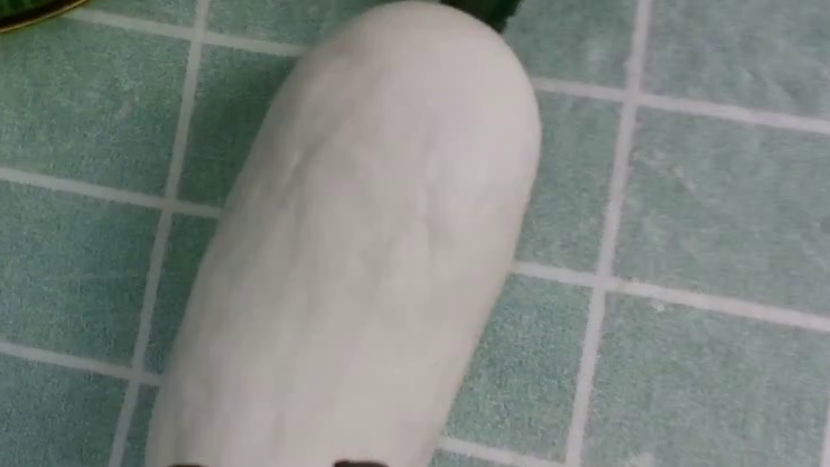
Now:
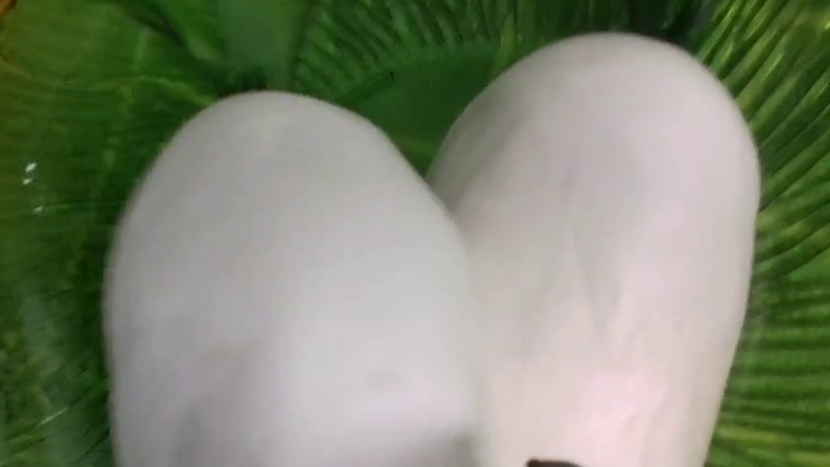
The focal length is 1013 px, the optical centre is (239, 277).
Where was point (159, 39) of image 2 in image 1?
out of view
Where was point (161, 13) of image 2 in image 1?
out of view
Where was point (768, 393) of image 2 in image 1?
out of view
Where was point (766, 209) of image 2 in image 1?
out of view
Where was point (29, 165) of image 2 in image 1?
out of view
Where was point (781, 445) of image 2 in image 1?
out of view
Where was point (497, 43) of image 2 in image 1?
out of view
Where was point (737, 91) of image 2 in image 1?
out of view
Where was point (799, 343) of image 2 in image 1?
out of view
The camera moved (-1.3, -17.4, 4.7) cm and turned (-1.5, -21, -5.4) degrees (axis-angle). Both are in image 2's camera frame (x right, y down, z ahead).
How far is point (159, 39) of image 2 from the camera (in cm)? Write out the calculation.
In image 1: out of view, so can't triangulate
Depth ≈ 24.3 cm
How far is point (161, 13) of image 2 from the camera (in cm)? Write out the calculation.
In image 1: out of view, so can't triangulate
Depth ≈ 23.9 cm
